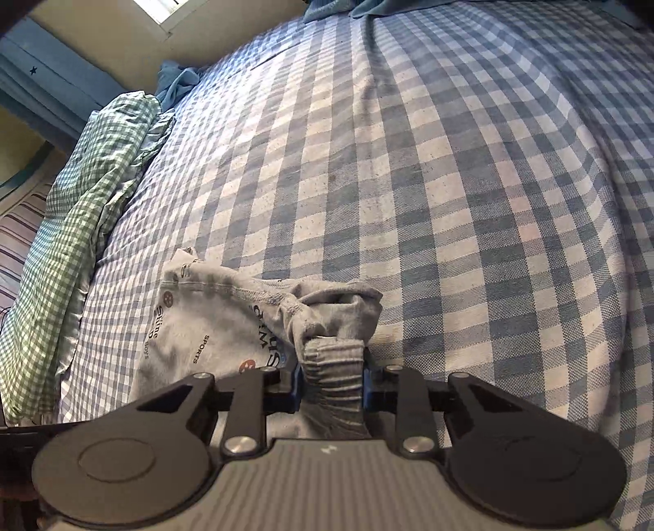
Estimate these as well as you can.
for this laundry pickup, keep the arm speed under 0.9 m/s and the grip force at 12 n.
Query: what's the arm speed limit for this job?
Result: the arm speed should stay under 0.9 m/s.
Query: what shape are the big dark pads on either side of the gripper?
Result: rounded, roughly disc-like
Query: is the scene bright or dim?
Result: bright, looks like daylight
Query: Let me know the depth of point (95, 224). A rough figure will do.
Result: 0.51 m.
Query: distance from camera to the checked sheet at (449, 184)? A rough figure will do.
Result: 0.22 m, roughly.
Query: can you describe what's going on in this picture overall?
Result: a dark gripper is holding a crumpled piece of light grey fabric with some printed text on it, over a bed. the bed has a blue and white checked cover, and there's a green checked pillow off to the left. some plain blue fabric is visible near the top.
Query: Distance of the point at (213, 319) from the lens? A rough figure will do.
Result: It's 0.21 m away.
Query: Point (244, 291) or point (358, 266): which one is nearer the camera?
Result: It's point (244, 291).
